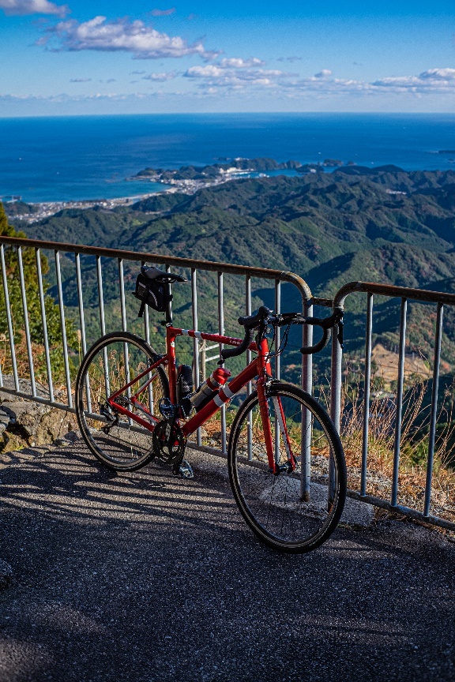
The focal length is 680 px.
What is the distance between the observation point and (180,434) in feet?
12.8

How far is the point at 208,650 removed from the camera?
2631mm

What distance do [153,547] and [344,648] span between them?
1141mm

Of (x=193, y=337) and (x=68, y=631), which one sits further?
(x=193, y=337)

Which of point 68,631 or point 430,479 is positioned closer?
point 68,631

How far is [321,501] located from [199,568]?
917 mm

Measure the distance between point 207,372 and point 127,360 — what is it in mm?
528

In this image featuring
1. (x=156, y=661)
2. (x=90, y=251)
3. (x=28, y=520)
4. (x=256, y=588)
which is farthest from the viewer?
(x=90, y=251)

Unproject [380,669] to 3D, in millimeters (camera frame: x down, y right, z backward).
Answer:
(1205, 560, -2475)

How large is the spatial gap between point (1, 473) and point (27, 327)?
119 centimetres

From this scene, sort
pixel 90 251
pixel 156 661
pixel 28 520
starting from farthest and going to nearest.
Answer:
pixel 90 251 > pixel 28 520 > pixel 156 661

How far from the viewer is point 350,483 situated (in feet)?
14.0

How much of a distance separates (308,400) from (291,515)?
2.64 ft

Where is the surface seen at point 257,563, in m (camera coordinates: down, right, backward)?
(1.07, 0.15, -3.26)

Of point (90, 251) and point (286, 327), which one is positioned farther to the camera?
point (90, 251)

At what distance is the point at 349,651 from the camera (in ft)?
8.54

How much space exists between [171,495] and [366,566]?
1252 mm

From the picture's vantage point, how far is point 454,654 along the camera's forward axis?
2510 millimetres

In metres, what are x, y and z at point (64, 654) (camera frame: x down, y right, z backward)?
(1.20, -0.62, -2.57)

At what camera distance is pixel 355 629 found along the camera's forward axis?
108 inches

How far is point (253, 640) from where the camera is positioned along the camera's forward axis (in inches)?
106

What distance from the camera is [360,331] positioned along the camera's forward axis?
4609 centimetres

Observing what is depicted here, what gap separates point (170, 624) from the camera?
2.78 m
